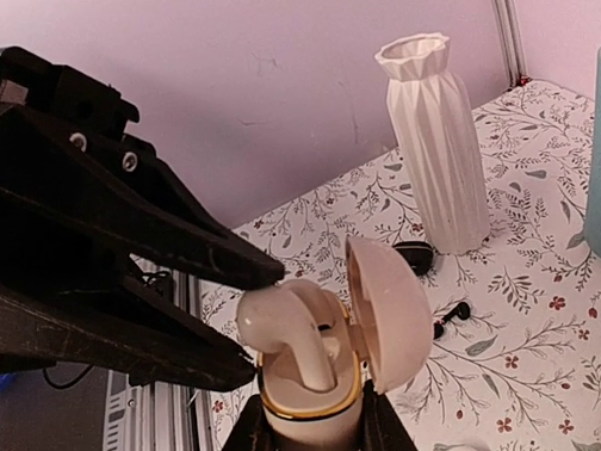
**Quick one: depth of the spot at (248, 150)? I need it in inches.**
26.8 in or so.

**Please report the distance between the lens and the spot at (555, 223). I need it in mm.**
It's roughly 412 mm from the lens.

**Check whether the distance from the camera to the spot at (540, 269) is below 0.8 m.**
yes

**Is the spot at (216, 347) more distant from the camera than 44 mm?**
yes

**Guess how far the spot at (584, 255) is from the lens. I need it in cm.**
Estimated at 36.4 cm.

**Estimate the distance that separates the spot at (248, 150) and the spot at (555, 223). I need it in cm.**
Best guess: 48.7 cm.

